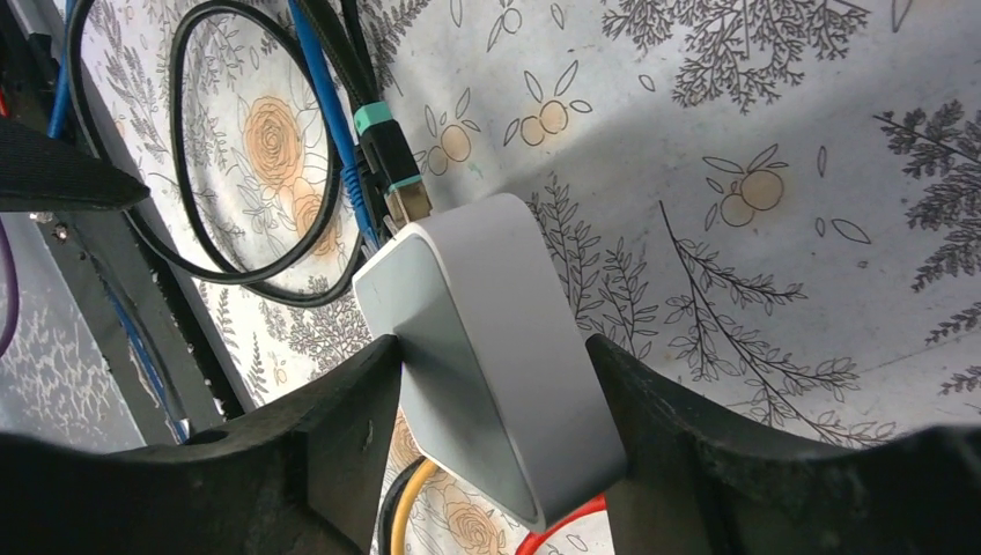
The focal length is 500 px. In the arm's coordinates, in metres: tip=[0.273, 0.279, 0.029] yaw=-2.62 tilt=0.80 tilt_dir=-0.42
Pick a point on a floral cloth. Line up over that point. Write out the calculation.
Floral cloth: at (730, 141)
Where the gripper would land: (492, 344)
Gap right in the image: about 0.056 m
Gap up in the image: about 0.058 m
Image right, in the arm's axes = (cos(yaw), sin(yaw)) = (cos(-2.62), sin(-2.62)) = (-0.867, -0.498)
Image up, in the arm's axes = (-sin(yaw), cos(yaw)) = (0.498, -0.867)
Move = gap right * image right + gap up * image up = 0.056 * (-0.867, -0.498) + 0.058 * (0.498, -0.867) = (-0.020, -0.078) m
Target = tip + move = (0.273, 0.279) + (-0.020, -0.078) = (0.253, 0.201) m
Distance to move = sqrt((-0.020)^2 + (-0.078)^2) = 0.081 m
Lined up already (within 0.02 m)? 0.081 >= 0.02, so no
